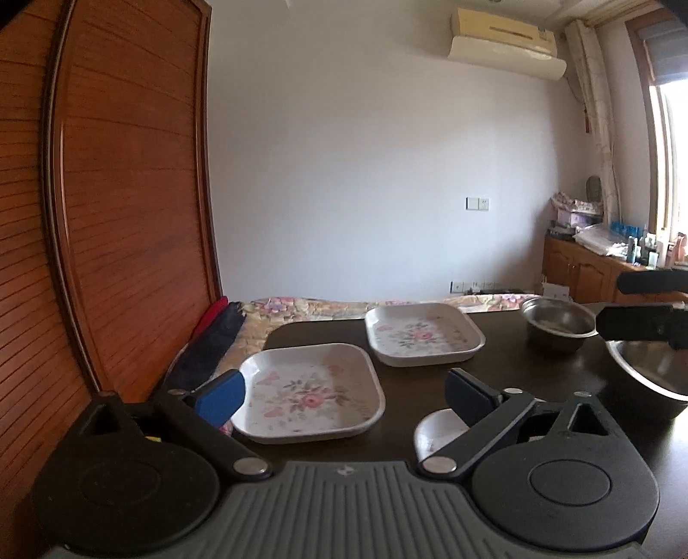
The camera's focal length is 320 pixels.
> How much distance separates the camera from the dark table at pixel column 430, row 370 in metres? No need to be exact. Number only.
0.4
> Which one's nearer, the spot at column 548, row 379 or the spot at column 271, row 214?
spot at column 548, row 379
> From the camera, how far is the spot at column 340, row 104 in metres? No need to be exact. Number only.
1.7
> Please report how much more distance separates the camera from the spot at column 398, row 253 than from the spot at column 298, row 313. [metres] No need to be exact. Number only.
0.7
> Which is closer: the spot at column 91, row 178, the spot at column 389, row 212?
spot at column 91, row 178
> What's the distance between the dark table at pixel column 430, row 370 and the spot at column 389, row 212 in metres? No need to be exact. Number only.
1.7
